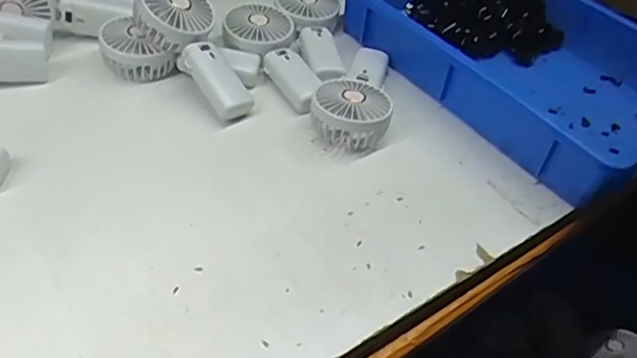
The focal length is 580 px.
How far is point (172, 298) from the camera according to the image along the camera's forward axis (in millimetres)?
483

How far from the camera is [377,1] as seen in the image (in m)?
0.754

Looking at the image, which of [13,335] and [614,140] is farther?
[614,140]

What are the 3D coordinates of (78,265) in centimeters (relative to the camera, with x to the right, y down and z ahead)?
(-20.9, 7.5, 50.2)

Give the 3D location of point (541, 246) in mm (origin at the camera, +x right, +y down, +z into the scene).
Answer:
(232, 71, 600)

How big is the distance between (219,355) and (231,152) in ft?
0.810

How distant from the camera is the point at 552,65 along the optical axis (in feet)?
2.708

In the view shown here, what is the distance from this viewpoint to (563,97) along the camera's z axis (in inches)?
29.74

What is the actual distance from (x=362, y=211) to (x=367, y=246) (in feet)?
0.154

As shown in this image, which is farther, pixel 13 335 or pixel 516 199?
pixel 516 199

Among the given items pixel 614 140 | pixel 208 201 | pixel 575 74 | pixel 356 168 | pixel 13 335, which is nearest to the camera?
pixel 13 335

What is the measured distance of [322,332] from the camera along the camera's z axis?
475mm

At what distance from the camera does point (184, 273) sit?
1.642 ft

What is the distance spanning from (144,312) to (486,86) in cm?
42.7

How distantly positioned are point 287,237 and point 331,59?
0.286 m

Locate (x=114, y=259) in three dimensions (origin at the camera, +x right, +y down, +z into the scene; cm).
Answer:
(-18.0, 7.1, 50.8)

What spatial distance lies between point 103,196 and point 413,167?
12.74 inches

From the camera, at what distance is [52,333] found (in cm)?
45.0

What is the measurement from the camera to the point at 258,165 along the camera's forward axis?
2.036ft

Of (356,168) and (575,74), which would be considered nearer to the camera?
(356,168)

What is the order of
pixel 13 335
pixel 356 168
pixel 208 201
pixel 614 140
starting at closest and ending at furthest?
1. pixel 13 335
2. pixel 208 201
3. pixel 356 168
4. pixel 614 140

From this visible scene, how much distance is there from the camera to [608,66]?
0.809 m

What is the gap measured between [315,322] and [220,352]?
0.271ft
